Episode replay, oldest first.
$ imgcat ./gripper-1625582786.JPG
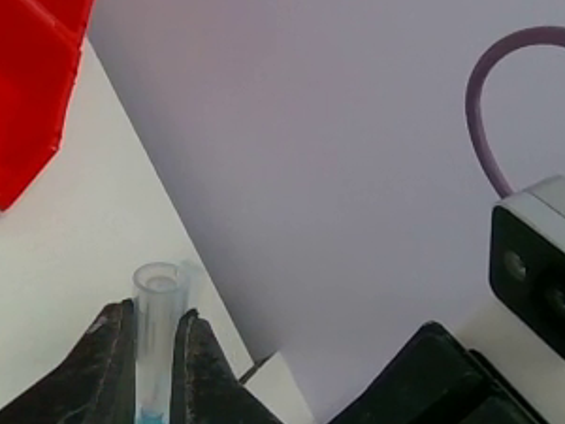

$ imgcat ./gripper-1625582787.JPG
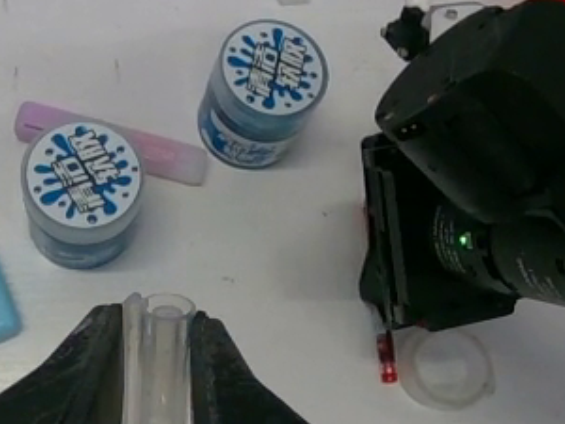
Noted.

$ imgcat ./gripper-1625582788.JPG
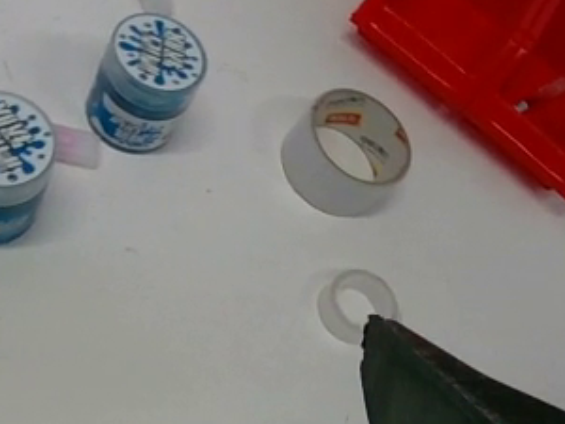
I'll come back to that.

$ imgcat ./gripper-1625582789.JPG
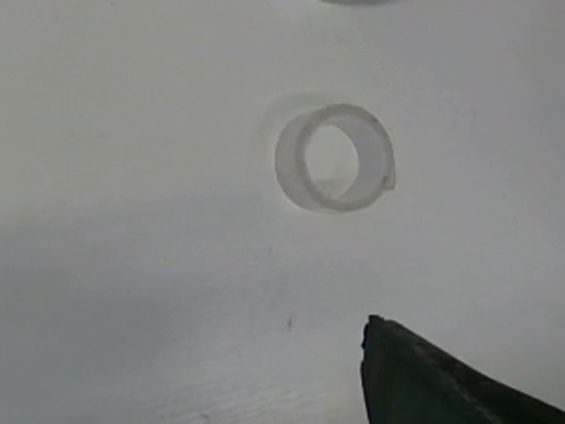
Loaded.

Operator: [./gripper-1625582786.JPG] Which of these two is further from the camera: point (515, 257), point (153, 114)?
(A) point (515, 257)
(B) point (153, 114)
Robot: (B)
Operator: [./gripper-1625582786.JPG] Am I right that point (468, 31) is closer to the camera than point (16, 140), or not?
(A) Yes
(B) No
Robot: (B)
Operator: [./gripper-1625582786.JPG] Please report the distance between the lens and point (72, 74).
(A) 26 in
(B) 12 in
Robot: (A)
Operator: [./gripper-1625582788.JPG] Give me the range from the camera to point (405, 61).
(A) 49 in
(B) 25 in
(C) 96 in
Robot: (B)
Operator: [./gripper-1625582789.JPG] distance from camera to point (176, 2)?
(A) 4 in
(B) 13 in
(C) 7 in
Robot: (B)
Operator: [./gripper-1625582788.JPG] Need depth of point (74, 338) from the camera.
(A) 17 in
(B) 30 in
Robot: (A)
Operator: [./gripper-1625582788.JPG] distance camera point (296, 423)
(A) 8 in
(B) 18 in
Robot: (B)
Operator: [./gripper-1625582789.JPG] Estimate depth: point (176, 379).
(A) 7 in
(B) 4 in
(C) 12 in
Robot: (C)
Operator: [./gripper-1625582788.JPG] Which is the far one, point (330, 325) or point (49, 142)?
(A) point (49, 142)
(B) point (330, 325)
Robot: (B)
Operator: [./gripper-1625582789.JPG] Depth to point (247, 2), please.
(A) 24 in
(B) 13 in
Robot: (B)
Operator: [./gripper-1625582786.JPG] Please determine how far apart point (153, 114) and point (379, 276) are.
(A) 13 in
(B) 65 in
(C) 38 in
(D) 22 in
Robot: (A)
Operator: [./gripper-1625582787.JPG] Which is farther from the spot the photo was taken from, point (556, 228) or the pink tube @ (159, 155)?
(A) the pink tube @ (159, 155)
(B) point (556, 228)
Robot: (A)
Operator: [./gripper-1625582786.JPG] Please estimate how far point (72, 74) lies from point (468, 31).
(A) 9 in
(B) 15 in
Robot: (B)
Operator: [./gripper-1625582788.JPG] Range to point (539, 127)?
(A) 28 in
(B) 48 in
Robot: (A)
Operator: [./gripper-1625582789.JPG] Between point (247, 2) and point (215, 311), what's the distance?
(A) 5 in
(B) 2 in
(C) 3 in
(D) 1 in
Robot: (A)
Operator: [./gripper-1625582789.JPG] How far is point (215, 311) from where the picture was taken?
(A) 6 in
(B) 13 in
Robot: (B)
